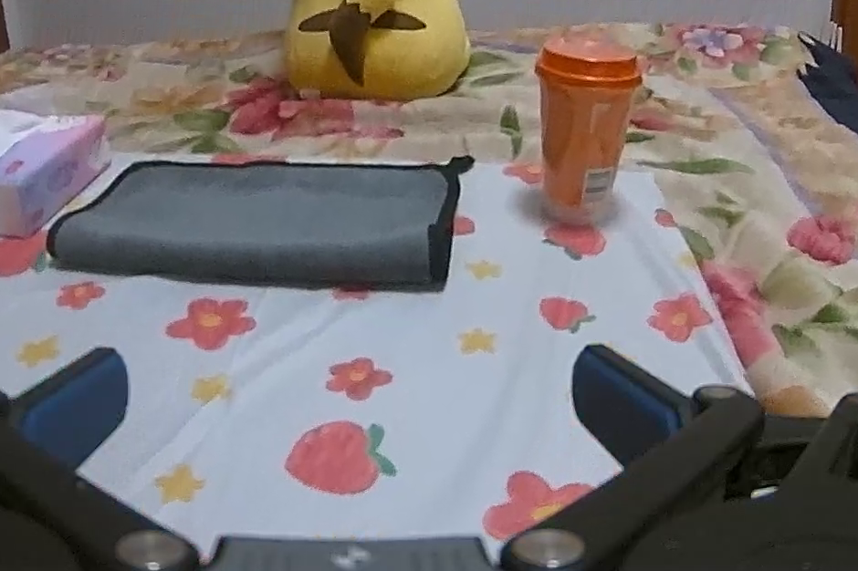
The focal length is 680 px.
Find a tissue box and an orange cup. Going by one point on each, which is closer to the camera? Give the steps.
Tissue box: pixel (8, 198), depth ≈ 51.2 cm
Orange cup: pixel (591, 78), depth ≈ 45.5 cm
Comparison: 45.5 < 51.2
Answer: orange cup
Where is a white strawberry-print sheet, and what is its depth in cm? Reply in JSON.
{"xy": [348, 412], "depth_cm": 34.4}
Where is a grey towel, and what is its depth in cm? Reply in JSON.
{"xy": [201, 223], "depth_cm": 50.7}
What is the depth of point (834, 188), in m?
0.573
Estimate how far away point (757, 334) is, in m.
0.381
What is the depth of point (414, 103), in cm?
80.5
